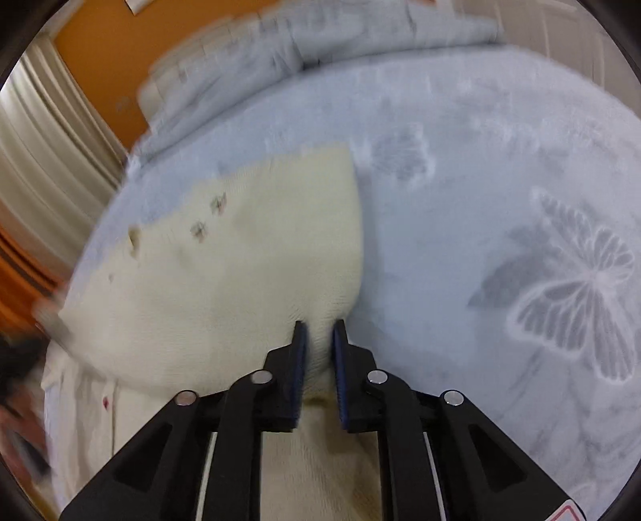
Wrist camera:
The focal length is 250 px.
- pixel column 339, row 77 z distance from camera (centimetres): 49.2
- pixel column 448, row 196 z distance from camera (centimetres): 16.0
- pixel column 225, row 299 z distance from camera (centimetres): 16.7
